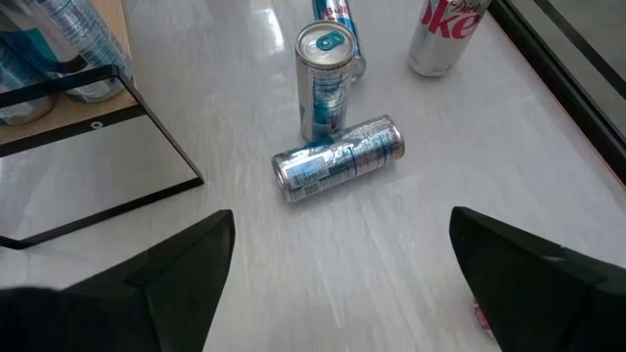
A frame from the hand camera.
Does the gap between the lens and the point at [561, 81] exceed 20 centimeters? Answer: yes
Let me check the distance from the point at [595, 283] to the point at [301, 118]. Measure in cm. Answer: 31.1 centimeters
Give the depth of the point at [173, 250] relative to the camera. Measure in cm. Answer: 7.3 centimeters
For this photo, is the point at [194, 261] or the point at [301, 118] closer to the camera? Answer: the point at [194, 261]
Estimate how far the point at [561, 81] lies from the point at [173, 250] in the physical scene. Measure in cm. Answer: 49.0 centimeters
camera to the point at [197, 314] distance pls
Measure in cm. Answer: 7.8 centimeters
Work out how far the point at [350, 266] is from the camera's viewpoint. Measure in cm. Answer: 32.1 centimeters
